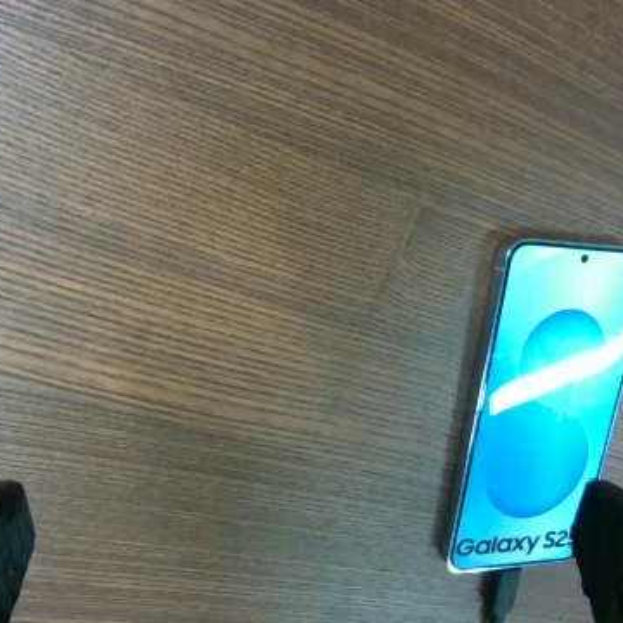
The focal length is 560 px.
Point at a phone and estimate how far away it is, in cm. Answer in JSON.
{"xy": [545, 391], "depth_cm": 23.2}
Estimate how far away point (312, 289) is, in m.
0.201
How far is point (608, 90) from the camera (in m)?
0.213
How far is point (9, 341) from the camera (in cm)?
17.7
